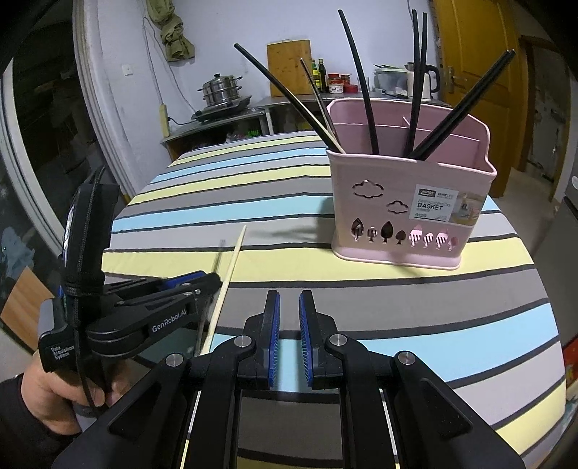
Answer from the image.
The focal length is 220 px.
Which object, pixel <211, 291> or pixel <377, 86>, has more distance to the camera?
Pixel <377, 86>

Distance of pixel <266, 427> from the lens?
11.5 cm

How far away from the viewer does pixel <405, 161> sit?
13.3 cm

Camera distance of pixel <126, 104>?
85.5 cm

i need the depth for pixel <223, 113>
113.4 cm

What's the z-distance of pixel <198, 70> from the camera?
123.9 cm

